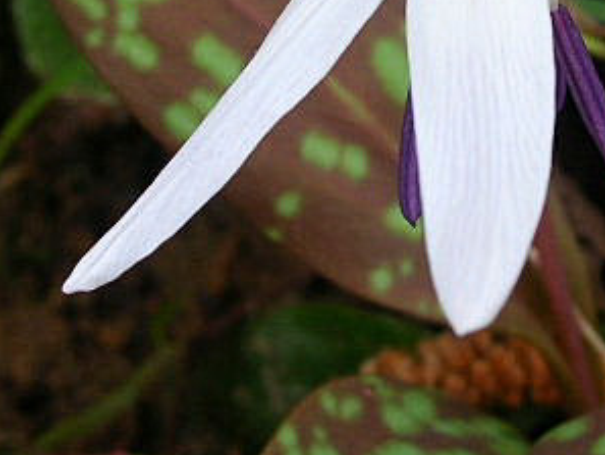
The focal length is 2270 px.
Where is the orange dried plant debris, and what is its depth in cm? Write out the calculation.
Location: (475, 370)
Opposite edges: (371, 358), (557, 380)
Apparent span = √((557 - 371)² + (380 - 358)²) = 187 px
Physical span ≈ 1.4 cm
Distance from the camera = focal length · physical span / apparent span = 2270 · 1.4 / 187 = 17.0 cm
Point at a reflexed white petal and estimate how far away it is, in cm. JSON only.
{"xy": [479, 84], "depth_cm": 12.7}
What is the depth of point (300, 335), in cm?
17.4
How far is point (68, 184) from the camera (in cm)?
20.1
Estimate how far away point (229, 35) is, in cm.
15.8
